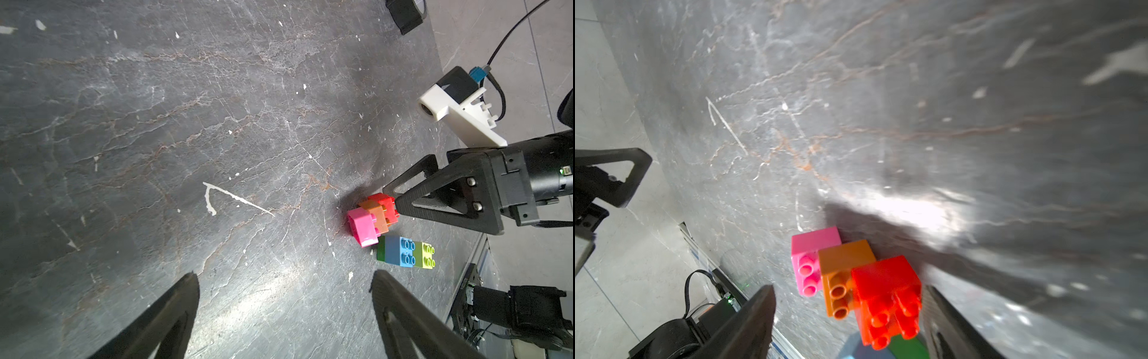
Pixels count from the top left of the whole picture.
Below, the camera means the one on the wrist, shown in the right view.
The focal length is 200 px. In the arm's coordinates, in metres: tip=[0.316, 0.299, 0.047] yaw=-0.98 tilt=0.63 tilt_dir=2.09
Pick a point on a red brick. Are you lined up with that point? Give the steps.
Red brick: pixel (885, 280)
Spot straight below the gripper: (861, 282)
Offset right in the picture ≈ 0.010 m
Offset up in the picture ≈ 0.002 m
Picture right, in the arm's axes = (cos(yaw), sin(yaw)) = (cos(-0.98), sin(-0.98)) = (0.557, -0.830)
Picture up, in the arm's axes = (-sin(yaw), cos(yaw)) = (0.830, 0.557)
Move = offset right × picture right + offset up × picture up = 0.010 × (0.557, -0.830) + 0.002 × (0.830, 0.557) = (0.007, -0.007) m
Target = tip + move = (0.316, 0.299) + (0.007, -0.007) = (0.323, 0.292) m
Length of the move = √(0.007² + (-0.007)²) = 0.010 m
Lined up (within 0.02 m)? 0.010 < 0.02, so yes
